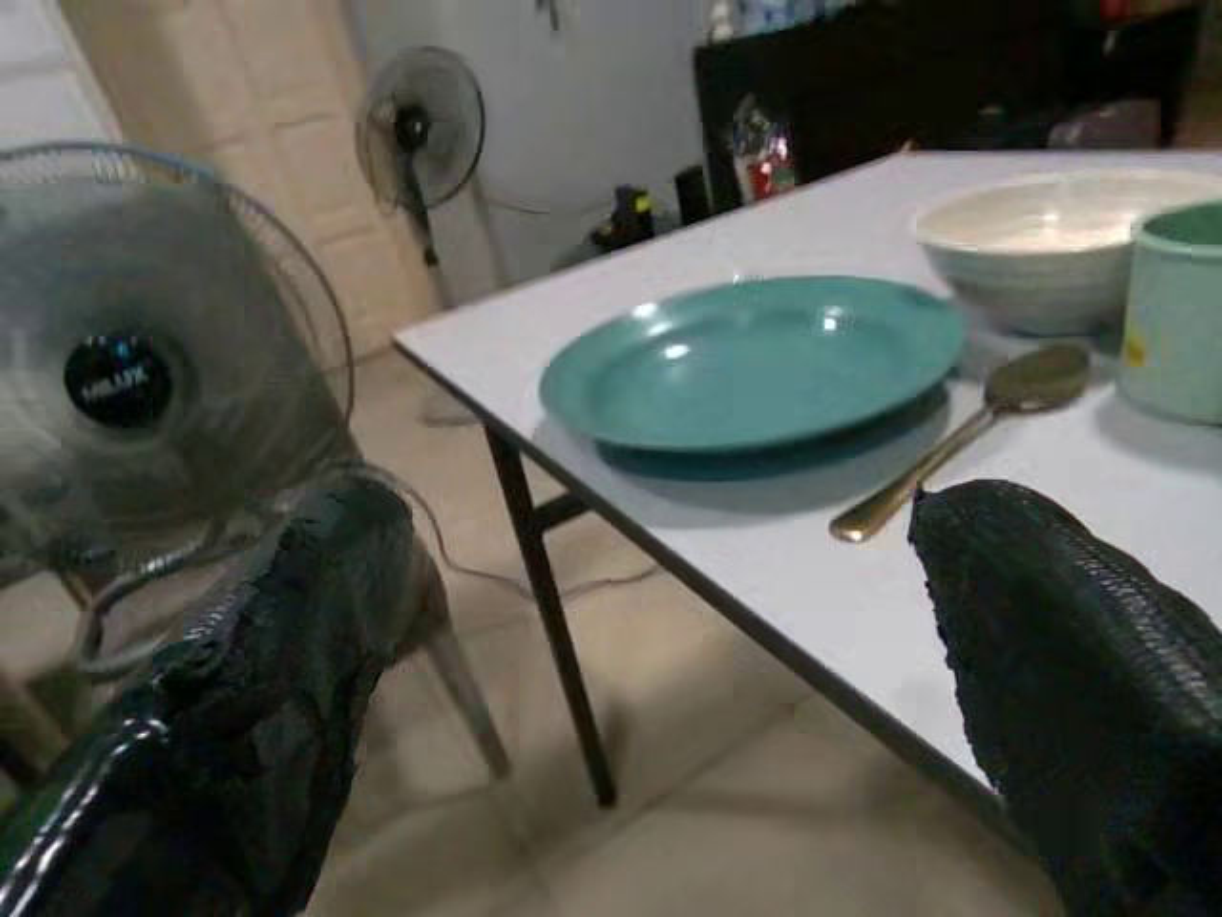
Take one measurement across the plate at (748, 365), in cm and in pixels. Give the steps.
True size ≈ 21.8 cm
Endpoints: (543, 400), (963, 330)
Apparent size = √((963 − 543)² + (400 − 330)²) = 426 px
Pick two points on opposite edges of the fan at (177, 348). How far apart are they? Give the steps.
True size ≈ 48.8 cm
Endpoints: (177, 161), (177, 564)
Apparent size = 564 − 161 = 403 px
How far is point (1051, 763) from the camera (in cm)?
7.3
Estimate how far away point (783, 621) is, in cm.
28.1
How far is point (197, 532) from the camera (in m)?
0.961
